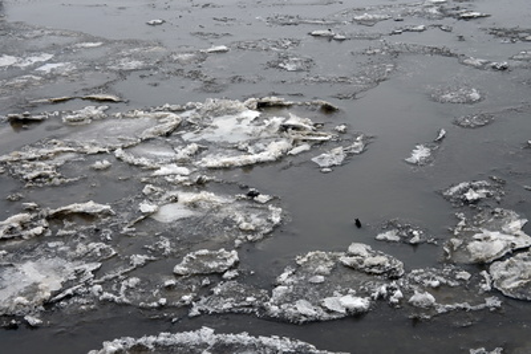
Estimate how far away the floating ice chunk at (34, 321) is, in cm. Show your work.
Endpoints: (23, 317), (41, 324)
True span ~ 34.9 cm
Apparent span = sqrt((41 - 23)**2 + (324 - 317)**2) = 19 px
Focal length ~ 1110 px
Depth = focal length * true span / apparent span = 1110 * 34.9 / 19 = 2038.9 cm
